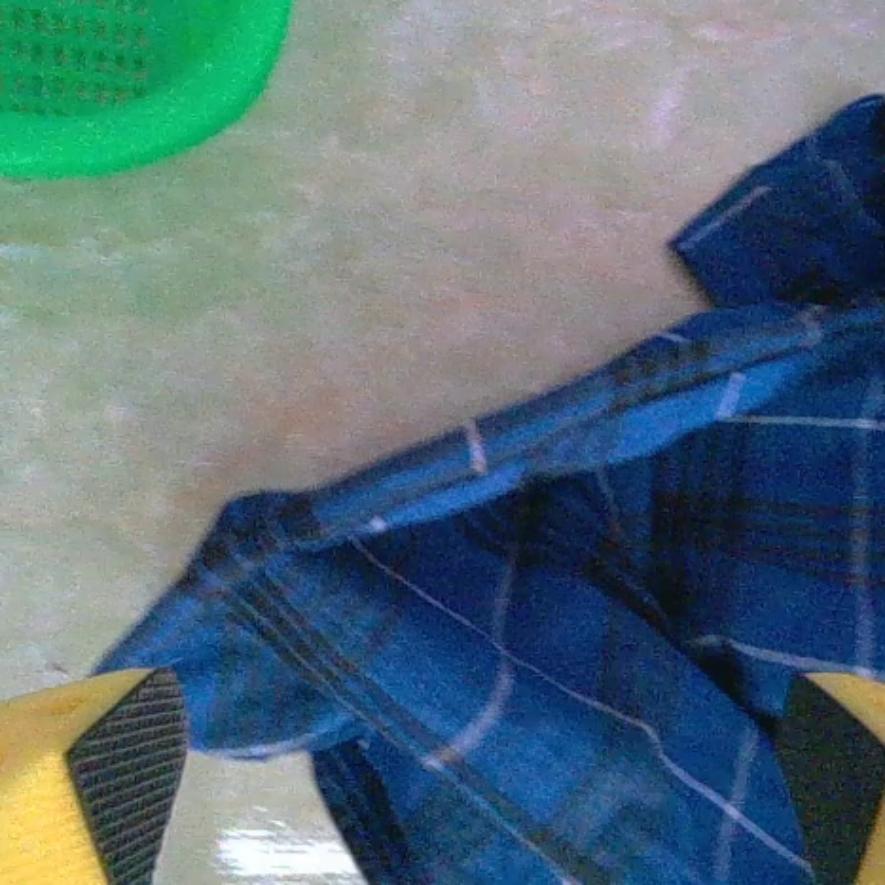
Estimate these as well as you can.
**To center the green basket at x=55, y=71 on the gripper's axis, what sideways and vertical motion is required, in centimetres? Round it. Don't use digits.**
Left by sixteen centimetres, up by six centimetres

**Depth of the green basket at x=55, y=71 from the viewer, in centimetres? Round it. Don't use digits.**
Twenty-seven centimetres

